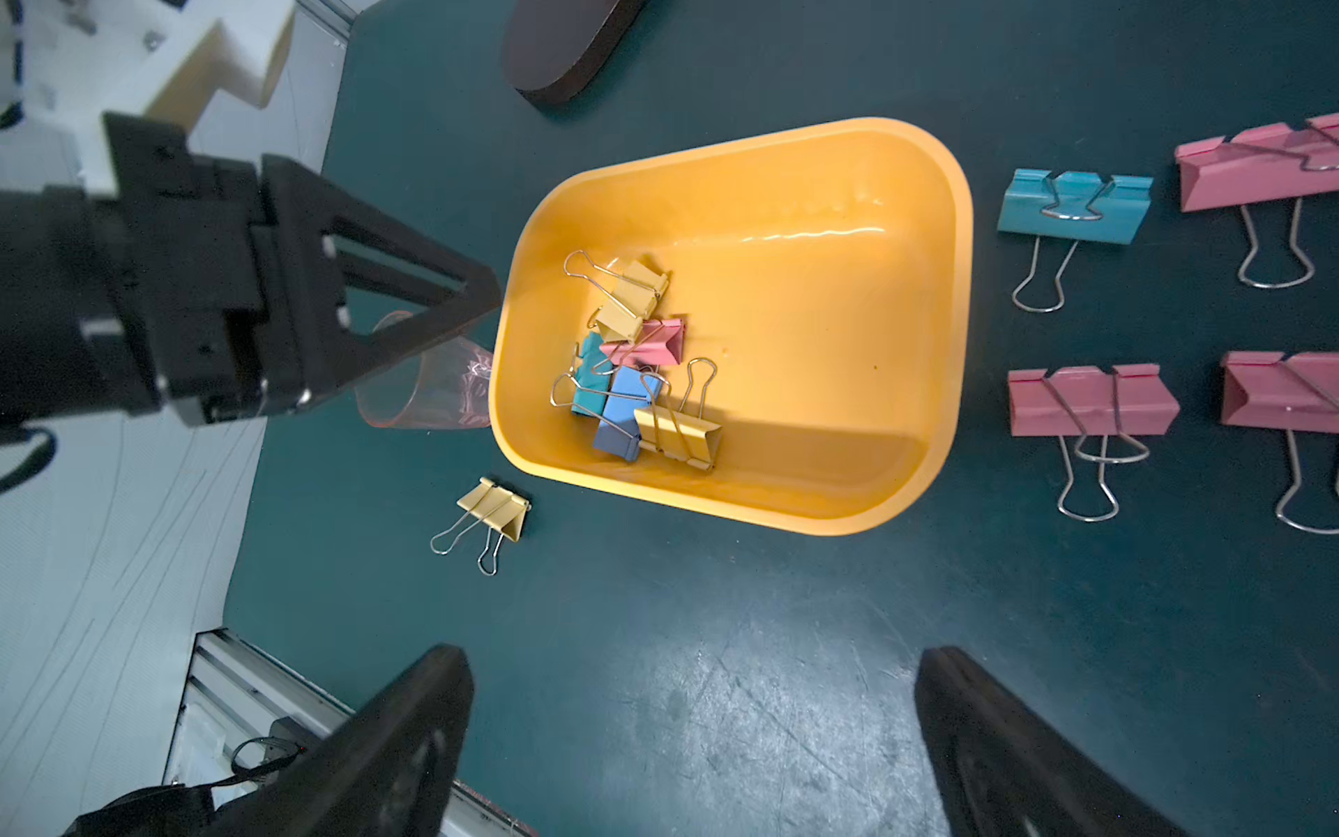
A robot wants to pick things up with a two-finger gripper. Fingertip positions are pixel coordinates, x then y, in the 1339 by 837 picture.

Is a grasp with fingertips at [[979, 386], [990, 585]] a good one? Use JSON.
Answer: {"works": false, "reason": "finger_hits_object"}

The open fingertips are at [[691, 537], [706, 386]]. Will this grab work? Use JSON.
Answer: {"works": true}

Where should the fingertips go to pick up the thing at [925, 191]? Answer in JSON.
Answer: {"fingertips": [[673, 525], [694, 389]]}

